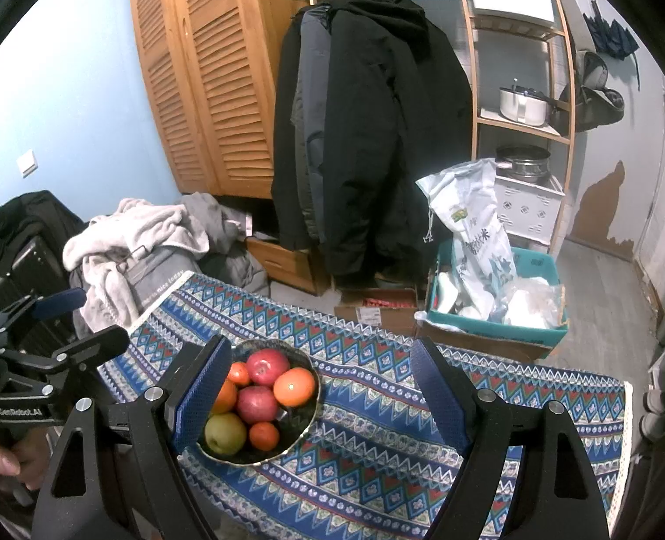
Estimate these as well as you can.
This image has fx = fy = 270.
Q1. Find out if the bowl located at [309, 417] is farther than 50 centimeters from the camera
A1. No

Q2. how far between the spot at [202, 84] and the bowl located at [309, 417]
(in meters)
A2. 1.000 meters

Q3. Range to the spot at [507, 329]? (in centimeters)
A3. 47.8 centimeters

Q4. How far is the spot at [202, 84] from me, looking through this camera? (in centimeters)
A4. 68.4 centimeters

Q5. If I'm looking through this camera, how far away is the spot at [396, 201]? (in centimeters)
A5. 66.1 centimeters

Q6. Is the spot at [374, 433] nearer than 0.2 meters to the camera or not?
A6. No

